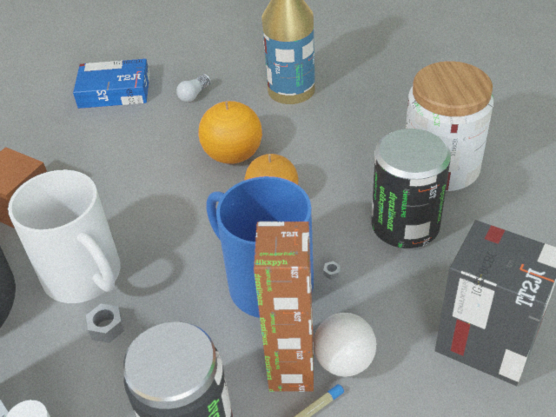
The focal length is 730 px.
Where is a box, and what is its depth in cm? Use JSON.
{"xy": [111, 83], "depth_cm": 96.3}
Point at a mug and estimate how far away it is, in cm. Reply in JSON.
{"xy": [69, 242], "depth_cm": 68.4}
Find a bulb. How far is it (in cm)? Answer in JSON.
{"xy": [192, 88], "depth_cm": 95.3}
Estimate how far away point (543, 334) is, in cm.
68.7
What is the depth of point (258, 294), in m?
0.557
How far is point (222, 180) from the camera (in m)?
0.860
